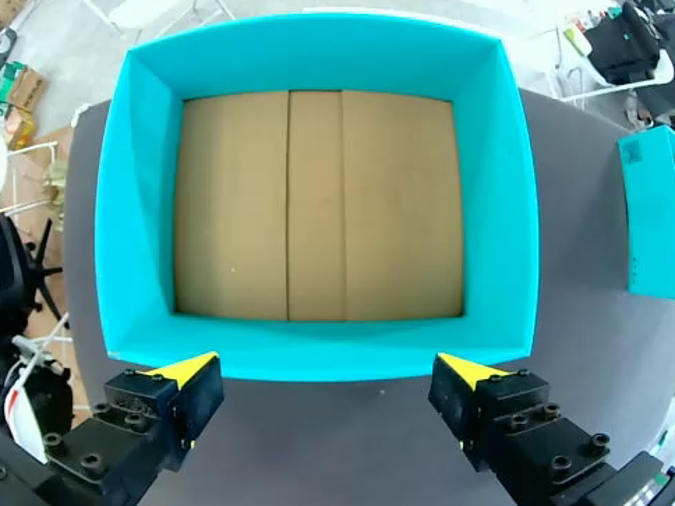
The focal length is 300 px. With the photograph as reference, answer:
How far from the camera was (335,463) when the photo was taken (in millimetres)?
347

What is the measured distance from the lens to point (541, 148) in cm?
34.7

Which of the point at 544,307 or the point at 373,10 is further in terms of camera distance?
the point at 373,10

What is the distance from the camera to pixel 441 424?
351mm

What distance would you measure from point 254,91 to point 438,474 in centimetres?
62.0

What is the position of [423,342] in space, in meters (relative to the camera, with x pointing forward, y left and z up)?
(0.259, -0.080, -0.083)

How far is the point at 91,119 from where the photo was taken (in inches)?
12.48

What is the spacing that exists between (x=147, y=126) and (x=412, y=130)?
0.310 m

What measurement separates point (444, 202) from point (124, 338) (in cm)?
37.7

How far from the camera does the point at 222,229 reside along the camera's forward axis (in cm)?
32.7

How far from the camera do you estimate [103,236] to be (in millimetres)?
197

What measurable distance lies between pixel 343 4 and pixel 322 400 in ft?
5.036

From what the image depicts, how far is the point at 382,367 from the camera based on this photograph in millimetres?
208

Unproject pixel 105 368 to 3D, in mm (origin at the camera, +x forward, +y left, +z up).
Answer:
(329, 361, -185)

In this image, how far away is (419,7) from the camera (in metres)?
1.063

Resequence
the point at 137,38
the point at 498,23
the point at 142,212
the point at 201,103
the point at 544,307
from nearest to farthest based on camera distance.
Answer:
the point at 142,212 → the point at 201,103 → the point at 544,307 → the point at 137,38 → the point at 498,23

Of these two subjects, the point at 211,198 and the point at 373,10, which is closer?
the point at 211,198

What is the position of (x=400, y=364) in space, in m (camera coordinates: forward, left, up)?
(0.210, -0.048, -0.085)

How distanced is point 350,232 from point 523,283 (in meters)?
0.193

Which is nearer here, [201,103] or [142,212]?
[142,212]

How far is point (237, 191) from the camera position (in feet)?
1.071

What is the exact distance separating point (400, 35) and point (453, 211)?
0.212 metres

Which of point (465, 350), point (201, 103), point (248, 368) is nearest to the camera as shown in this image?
point (248, 368)
